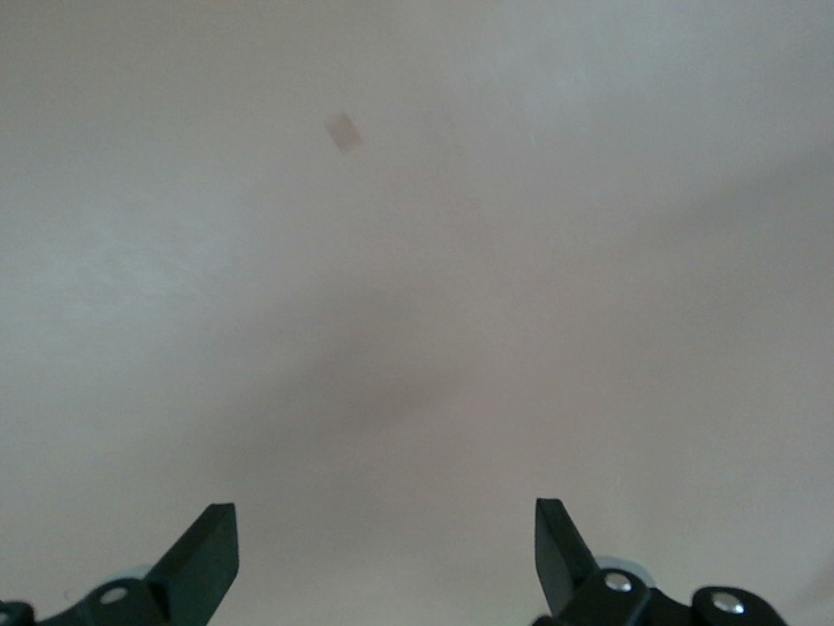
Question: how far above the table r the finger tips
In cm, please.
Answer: The drop is 36.0 cm.

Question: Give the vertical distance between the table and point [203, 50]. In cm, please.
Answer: It's 0.0 cm up.

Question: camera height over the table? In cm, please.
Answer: The camera is at 49.8 cm.

